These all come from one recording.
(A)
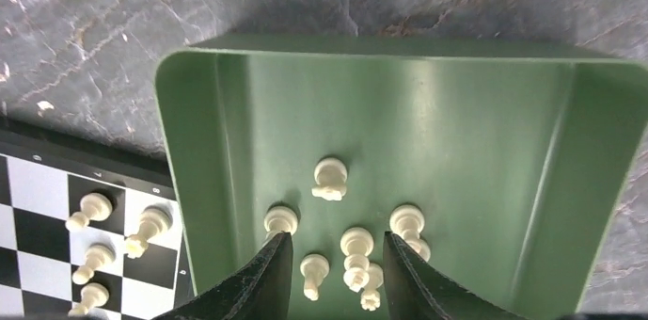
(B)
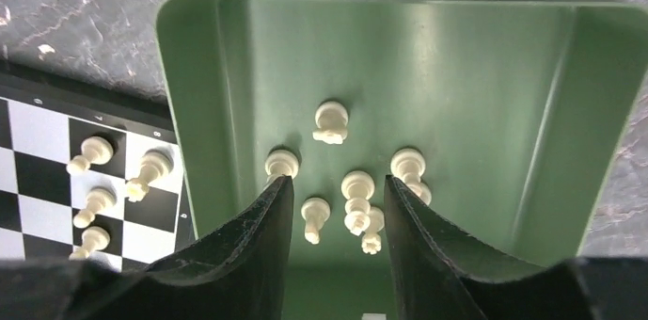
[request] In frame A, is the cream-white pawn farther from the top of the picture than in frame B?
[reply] yes
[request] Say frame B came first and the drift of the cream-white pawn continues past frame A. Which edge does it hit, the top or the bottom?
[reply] the bottom
